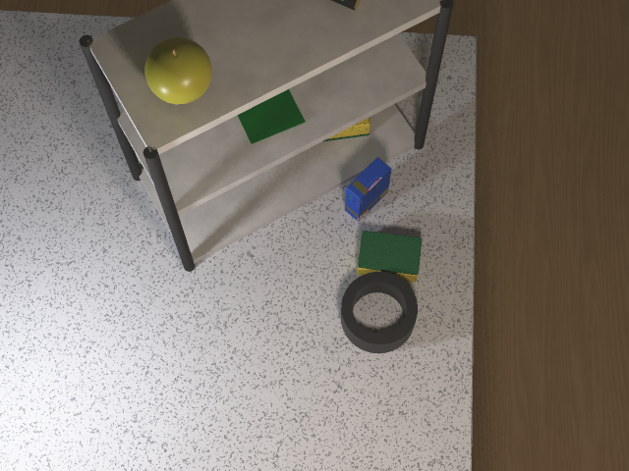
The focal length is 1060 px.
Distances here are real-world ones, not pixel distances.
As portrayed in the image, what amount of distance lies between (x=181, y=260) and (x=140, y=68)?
36.7 cm

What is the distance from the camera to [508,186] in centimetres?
247.2

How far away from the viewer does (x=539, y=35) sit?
2.621m

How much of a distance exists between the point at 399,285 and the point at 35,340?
1.731ft

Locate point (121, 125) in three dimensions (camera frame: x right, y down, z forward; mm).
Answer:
(-260, -149, 1419)

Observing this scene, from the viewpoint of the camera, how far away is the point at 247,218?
1569mm

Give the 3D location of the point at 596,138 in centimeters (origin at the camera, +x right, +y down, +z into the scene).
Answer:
(67.1, -23.1, 251.7)

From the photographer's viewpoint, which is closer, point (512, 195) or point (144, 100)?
point (144, 100)

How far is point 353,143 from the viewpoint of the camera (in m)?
1.613

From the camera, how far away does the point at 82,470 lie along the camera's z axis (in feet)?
4.755

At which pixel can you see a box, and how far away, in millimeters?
[368, 188], 1507 millimeters

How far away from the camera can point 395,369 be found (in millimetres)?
1499

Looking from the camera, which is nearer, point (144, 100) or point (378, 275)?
point (144, 100)

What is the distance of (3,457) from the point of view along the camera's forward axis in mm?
1456

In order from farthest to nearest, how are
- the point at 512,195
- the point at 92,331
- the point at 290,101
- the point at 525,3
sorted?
the point at 525,3
the point at 512,195
the point at 92,331
the point at 290,101

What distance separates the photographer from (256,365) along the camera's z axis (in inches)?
59.14

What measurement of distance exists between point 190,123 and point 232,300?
396 millimetres

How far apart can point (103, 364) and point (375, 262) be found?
0.415m
